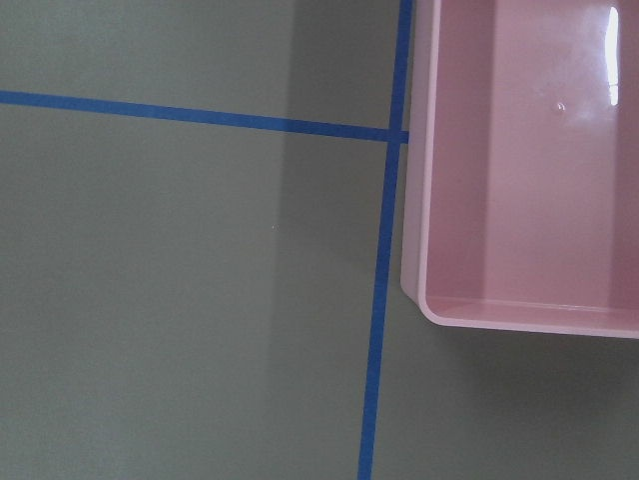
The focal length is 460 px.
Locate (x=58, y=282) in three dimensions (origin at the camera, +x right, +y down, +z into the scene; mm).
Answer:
(-194, 29, 344)

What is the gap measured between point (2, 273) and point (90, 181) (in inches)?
3.68

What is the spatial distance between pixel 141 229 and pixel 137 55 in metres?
0.133

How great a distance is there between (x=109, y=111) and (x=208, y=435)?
252 millimetres

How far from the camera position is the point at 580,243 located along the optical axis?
350 millimetres

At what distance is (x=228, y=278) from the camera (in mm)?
346

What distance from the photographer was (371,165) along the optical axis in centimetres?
35.2

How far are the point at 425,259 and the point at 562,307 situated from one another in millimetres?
165

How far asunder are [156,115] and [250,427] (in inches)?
9.56

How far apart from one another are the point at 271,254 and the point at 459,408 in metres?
0.181

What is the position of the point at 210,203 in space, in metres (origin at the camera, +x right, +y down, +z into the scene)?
(-0.082, -0.029, 0.349)

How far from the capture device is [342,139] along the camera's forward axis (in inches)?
13.90

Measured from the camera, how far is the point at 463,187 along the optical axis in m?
0.351

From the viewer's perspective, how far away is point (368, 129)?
353mm

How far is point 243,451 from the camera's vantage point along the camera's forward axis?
34.0 cm

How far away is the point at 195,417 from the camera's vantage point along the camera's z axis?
340 millimetres

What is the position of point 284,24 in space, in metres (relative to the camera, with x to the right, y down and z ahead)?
(-0.028, -0.168, 0.357)

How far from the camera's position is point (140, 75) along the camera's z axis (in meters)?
0.353
